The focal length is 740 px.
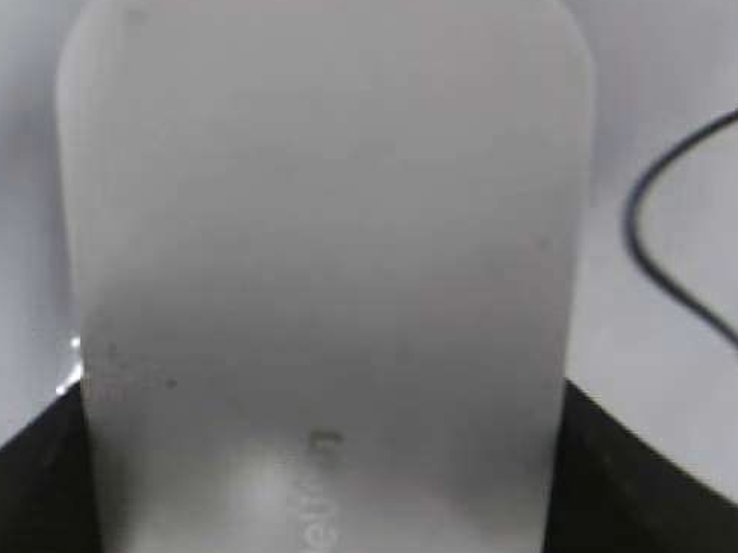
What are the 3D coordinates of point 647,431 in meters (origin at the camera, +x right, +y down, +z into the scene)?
(0.068, 0.038, 0.188)

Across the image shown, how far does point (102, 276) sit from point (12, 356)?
0.278ft

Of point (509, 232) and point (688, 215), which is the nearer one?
point (509, 232)

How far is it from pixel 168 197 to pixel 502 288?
0.137ft

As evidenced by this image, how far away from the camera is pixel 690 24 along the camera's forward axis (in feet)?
0.505

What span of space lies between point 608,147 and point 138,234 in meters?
0.109

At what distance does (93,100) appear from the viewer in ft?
0.271

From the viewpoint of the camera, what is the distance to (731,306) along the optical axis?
17.9 cm

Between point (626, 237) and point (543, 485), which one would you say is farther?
point (626, 237)

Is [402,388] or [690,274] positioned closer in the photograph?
[402,388]

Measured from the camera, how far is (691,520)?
7.6 centimetres

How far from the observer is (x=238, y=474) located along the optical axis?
0.318 ft

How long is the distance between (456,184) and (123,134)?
39 millimetres

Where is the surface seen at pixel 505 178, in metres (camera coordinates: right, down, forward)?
(0.016, -0.012, 0.088)

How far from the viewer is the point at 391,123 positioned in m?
0.085

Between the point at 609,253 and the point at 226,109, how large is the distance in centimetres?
11.2

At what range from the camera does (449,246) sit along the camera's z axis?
9.0 centimetres

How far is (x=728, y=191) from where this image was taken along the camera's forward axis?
0.553ft

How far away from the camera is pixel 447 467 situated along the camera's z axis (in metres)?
0.098

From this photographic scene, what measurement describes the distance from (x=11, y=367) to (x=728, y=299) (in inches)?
6.39

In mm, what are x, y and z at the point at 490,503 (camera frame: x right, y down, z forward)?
(16, 30, 100)
